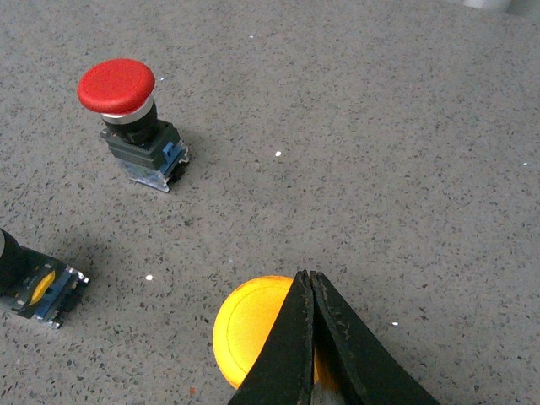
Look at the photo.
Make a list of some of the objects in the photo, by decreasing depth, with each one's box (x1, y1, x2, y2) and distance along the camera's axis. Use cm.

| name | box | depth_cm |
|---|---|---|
| red push button | [78, 58, 155, 115] | 16.7 |
| yellow push button | [30, 271, 55, 305] | 15.4 |
| yellow push button | [213, 276, 293, 388] | 10.7 |

